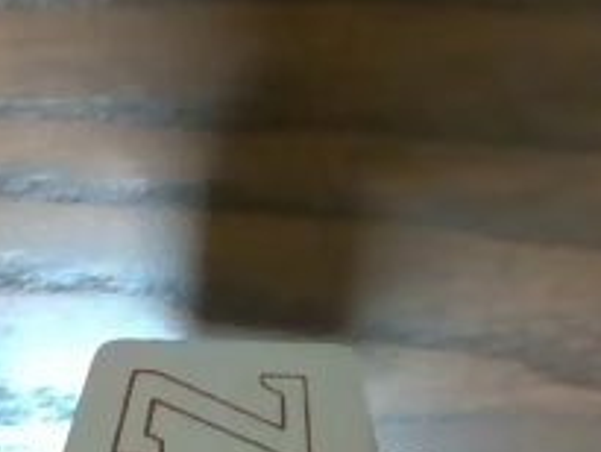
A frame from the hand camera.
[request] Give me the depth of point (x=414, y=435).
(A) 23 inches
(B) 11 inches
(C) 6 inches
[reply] C
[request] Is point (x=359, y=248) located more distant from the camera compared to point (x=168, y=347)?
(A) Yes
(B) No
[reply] A
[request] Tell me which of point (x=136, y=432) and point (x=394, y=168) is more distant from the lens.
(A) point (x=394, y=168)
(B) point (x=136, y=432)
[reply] A
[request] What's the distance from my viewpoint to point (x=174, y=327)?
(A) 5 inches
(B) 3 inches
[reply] A
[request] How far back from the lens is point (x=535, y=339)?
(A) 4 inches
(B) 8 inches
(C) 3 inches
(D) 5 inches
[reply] D
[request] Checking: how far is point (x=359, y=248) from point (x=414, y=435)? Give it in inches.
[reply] 1 inch
